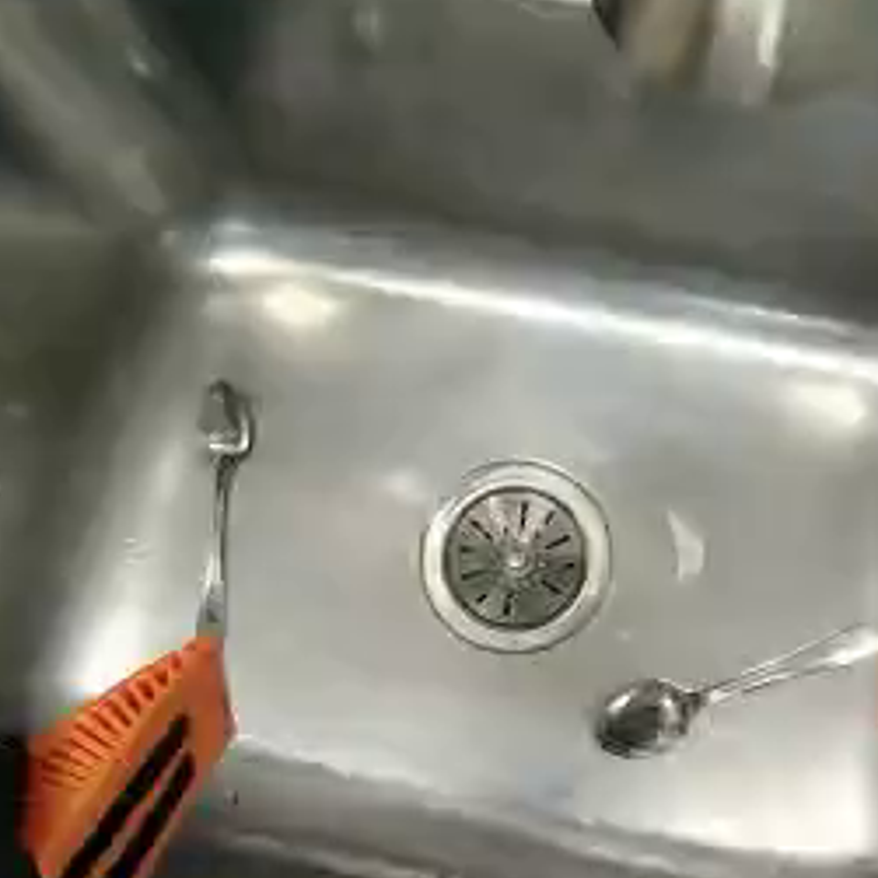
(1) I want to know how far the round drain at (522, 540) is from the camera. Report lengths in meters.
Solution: That's 0.506 m.
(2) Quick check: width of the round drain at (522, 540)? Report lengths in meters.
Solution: Best guess: 0.109 m.
